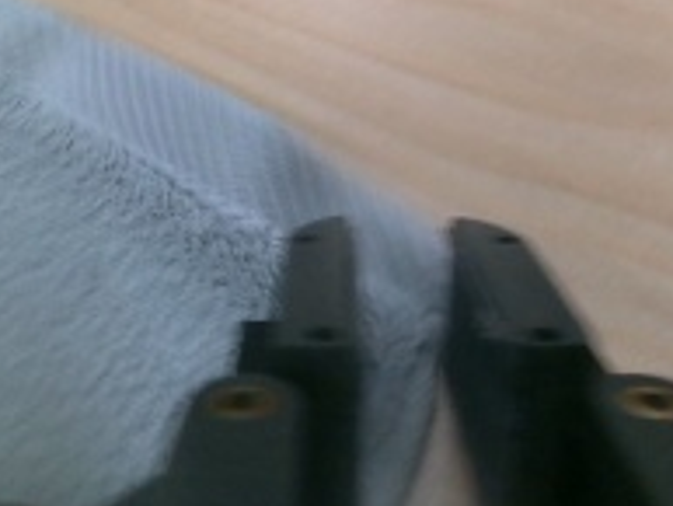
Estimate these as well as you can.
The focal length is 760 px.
(1) depth of point (305, 298)
Reply in plain English.
Solution: Somewhere near 84 mm.
(2) Compute the depth of point (99, 364) in camera coordinates. Reply in plain English.
Solution: Roughly 106 mm from the viewpoint.
(3) Depth comparison between point (625, 64) and point (162, 315): which is farther? Reply in plain English.
Solution: Farther: point (625, 64)
(4) Compute the norm of the vector from point (162, 315) to point (625, 64). Reply in plain English.
Solution: Roughly 94 mm.
(5) Which is more close to camera, point (584, 350) or point (312, 99)? Reply in plain English.
Solution: Looks like point (584, 350).
(6) Distance of point (514, 434) from the lens? Reply in plain English.
Solution: Close to 76 mm.
